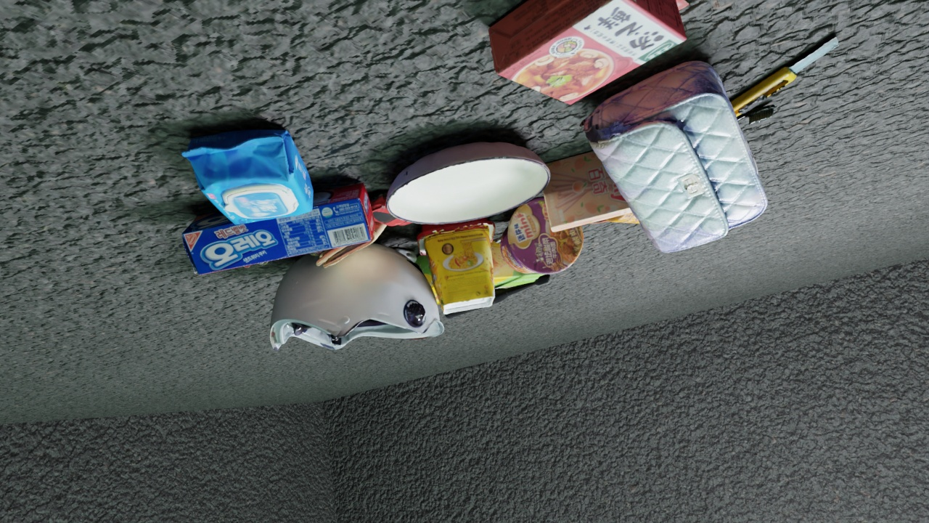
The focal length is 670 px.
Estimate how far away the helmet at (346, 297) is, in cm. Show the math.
Edge pixels: (270, 330), (439, 308)
Physical size ≈ 25.2 cm
Apparent size = √((439 − 270)² + (330 − 308)²) = 170 px
Depth = focal length × physical size ÷ apparent size = 670 × 25.2 ÷ 170 = 99.3 cm
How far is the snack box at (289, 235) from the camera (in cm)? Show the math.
Edge pixels: (186, 250), (371, 210)
Physical size ≈ 21.7 cm
Apparent size = √((371 − 186)² + (250 − 210)²) = 189 px
Depth = focal length × physical size ÷ apparent size = 670 × 21.7 ÷ 189 = 76.9 cm
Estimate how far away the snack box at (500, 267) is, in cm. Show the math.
Edge pixels: (415, 261), (547, 280)
Physical size ≈ 23.3 cm
Apparent size = √((547 − 415)² + (280 − 261)²) = 133 px
Depth = focal length × physical size ÷ apparent size = 670 × 23.3 ÷ 133 = 117.4 cm
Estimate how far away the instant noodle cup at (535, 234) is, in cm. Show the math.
Edge pixels: (500, 239), (583, 239)
Physical size ≈ 12.3 cm
Apparent size = 583 − 500 = 83 px
Depth = focal length × physical size ÷ apparent size = 670 × 12.3 ÷ 83 = 99.3 cm
